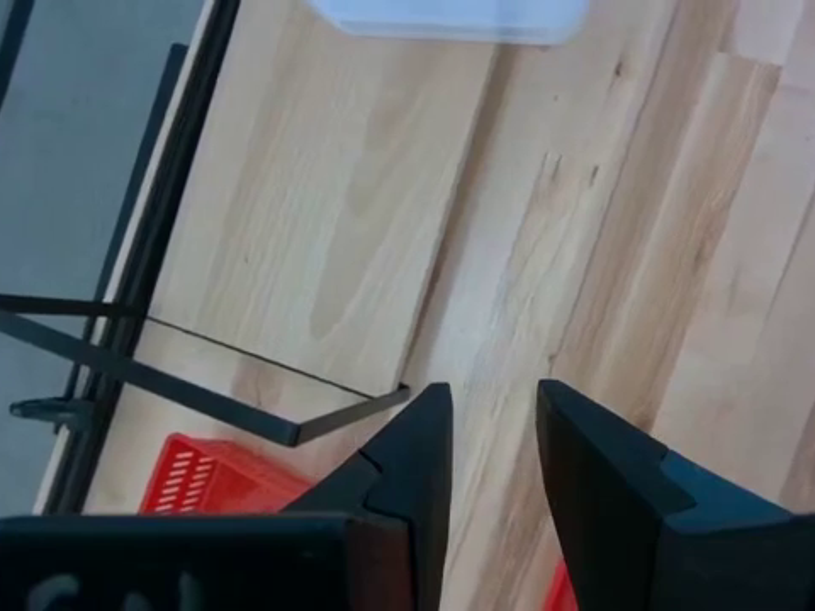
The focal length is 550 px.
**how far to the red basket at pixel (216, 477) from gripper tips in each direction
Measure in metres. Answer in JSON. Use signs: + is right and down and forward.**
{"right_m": -0.187, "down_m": 0.213, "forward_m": 0.260}

